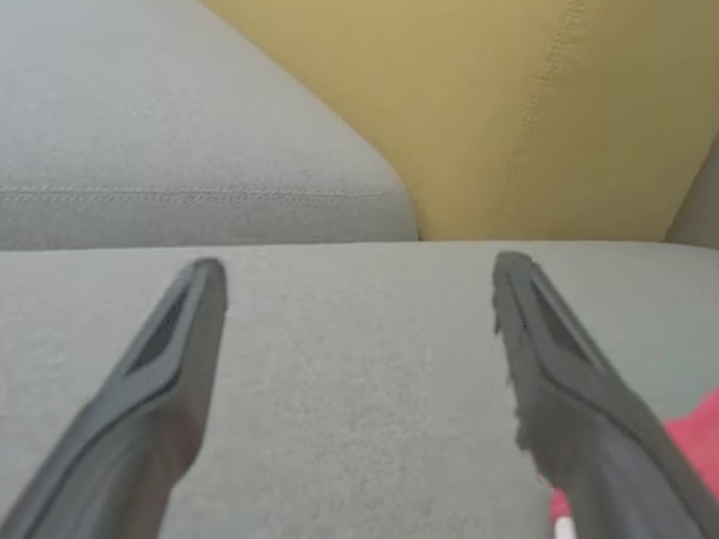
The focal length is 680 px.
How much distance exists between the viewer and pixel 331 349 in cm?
33.5

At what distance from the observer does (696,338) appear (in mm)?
445

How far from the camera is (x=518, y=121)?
64.8 centimetres

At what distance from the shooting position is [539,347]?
0.278 ft

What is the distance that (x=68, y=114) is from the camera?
566mm

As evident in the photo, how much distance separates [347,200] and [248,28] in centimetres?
68.4

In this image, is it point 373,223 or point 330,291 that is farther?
point 373,223

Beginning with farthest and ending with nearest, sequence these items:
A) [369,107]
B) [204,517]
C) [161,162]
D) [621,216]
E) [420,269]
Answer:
[369,107] > [621,216] > [161,162] > [420,269] > [204,517]

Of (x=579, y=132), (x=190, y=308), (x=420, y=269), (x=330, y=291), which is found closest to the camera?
(x=190, y=308)

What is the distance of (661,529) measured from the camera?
6.4 centimetres

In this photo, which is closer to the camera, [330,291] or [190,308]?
[190,308]

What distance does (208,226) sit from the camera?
568 mm

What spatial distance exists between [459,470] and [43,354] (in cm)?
18.0

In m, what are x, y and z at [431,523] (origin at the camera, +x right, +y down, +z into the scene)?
(0.026, 0.093, 0.256)

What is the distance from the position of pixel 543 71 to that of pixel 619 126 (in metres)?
0.107

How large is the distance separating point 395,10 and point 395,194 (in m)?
0.247

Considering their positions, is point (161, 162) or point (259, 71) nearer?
point (161, 162)

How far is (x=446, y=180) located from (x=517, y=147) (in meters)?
0.091

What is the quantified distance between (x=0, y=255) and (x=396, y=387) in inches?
8.66

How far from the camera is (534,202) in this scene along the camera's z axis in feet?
2.249

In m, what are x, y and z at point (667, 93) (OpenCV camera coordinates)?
(0.310, -0.178, 0.671)

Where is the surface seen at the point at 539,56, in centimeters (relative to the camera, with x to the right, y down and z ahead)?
(16.8, -19.9, 61.9)

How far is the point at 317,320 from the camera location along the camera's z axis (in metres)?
0.356
